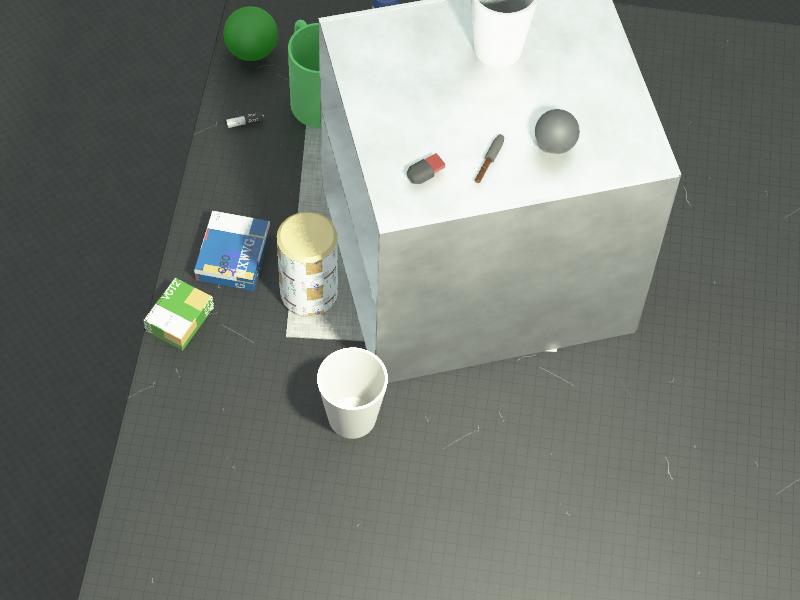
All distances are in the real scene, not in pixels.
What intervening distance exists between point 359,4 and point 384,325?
1.855 feet

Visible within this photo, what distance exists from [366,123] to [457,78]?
0.11 m

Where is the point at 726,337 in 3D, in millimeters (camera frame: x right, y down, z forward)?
(371, 43, 1991)

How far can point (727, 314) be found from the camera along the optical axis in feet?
6.58

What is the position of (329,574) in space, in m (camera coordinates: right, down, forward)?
(-0.074, 0.287, 1.830)

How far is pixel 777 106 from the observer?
85.15 inches

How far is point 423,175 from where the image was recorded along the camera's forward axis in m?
1.70

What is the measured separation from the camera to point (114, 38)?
3.06m

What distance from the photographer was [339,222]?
6.724 feet

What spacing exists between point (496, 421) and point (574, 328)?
136mm

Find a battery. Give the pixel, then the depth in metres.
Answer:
(244, 119), 2.119 metres

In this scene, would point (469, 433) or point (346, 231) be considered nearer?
point (469, 433)

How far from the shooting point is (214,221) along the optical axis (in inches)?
79.65

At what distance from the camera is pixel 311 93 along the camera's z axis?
206.9 cm

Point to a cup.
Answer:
(352, 388)

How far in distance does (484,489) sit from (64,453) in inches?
38.14

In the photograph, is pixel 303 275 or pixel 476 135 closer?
pixel 476 135

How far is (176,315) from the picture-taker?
1957 millimetres

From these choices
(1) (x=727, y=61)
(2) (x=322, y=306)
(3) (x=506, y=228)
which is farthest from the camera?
(1) (x=727, y=61)
